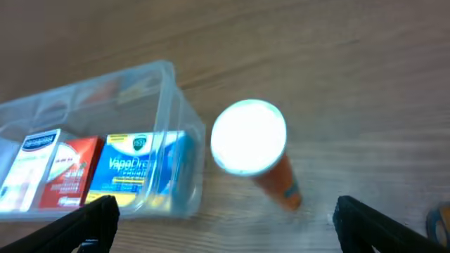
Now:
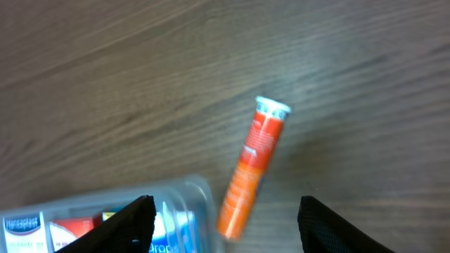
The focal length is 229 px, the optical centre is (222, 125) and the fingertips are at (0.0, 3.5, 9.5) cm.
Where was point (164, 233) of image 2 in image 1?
[149, 149]
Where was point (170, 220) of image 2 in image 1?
[158, 138]
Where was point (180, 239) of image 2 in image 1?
[162, 154]
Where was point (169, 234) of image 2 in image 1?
[153, 150]
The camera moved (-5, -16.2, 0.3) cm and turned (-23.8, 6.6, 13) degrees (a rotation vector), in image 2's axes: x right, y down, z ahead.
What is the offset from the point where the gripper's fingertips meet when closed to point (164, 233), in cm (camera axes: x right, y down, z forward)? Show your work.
Same point in image 1: (149, 149)
Lens distortion: small
Corrected for the turn = (149, 149) rotated by (23.8, -6.6, -13) degrees = (113, 72)
Shift in y = 72 - 233 = -161 px
Pixels from centre = 72 - 125 = -53 px
Depth = (focal length * move down - pixels from centre * move ahead) / shift = (229 * (-16.2) - (-53) * 0.3) / (-161) = (-3709.8 - (-15.9)) / (-161) = -3693.9 / (-161) = 22.9 cm
Right of the camera = (x - centre x) * depth / focal length = (164 - 222) * 22.9 / 229 = -5.8 cm
Down from the camera = (y - centre y) * depth / focal length = (233 - 125) * 22.9 / 229 = 10.8 cm
Offset = (right, down, depth) - fingertips = (-5.8, 10.8, 22.9) - (0.0, 3.5, 9.5) = (-5.8, 7.3, 13.4) cm
Between the fingers? no
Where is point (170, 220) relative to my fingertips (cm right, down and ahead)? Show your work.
Same point in image 1: (158, 138)
Lens distortion: small
Corrected for the turn = (158, 138) rotated by (23.8, -6.6, -13) degrees = (118, 58)
Shift in y = 58 - 220 = -162 px
Pixels from centre = 58 - 125 = -67 px
Depth = (focal length * move down - pixels from centre * move ahead) / shift = (229 * (-16.2) - (-67) * 0.3) / (-162) = (-3709.8 - (-20.1)) / (-162) = -3689.7 / (-162) = 22.8 cm
Right of the camera = (x - centre x) * depth / focal length = (170 - 222) * 22.8 / 229 = -5.2 cm
Down from the camera = (y - centre y) * depth / focal length = (220 - 125) * 22.8 / 229 = 9.5 cm
Offset = (right, down, depth) - fingertips = (-5.2, 9.5, 22.8) - (0.0, 3.5, 9.5) = (-5.2, 6.0, 13.3) cm
Between the fingers? no
